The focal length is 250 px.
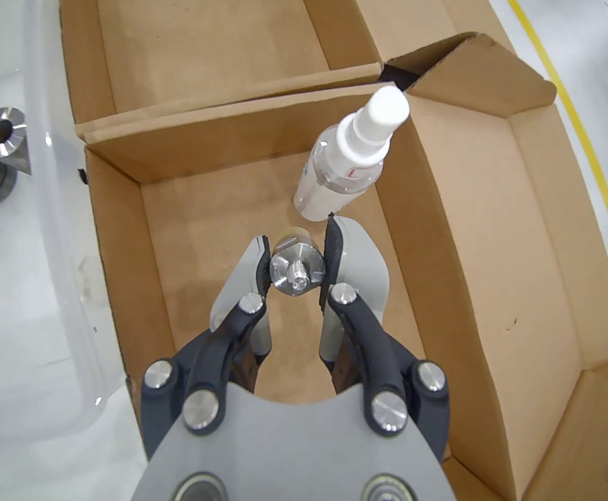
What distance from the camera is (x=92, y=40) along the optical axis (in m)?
0.191

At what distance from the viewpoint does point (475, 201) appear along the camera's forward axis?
195mm

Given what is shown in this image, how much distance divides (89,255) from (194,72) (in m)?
0.193

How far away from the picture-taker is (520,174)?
0.267 meters

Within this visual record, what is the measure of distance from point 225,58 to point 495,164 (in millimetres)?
281

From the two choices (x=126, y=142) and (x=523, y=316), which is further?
(x=523, y=316)

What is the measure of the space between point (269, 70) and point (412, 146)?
15.7cm

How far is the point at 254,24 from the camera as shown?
0.764ft

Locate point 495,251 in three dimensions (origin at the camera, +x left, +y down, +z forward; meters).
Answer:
(-0.156, 0.001, 0.198)

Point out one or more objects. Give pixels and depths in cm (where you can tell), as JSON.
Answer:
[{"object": "small metal fitting", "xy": [294, 273]}, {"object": "upright white-capped spray bottle", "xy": [352, 151], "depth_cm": 11.2}]

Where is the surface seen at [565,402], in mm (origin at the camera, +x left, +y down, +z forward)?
(-259, 152, 227)

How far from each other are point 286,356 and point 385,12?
303mm

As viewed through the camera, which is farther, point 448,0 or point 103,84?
point 448,0

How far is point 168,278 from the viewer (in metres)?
0.206

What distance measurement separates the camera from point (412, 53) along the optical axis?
0.543 ft

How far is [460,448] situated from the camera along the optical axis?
0.706ft

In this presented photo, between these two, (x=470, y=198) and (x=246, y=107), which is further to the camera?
(x=470, y=198)

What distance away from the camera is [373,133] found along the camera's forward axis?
98mm
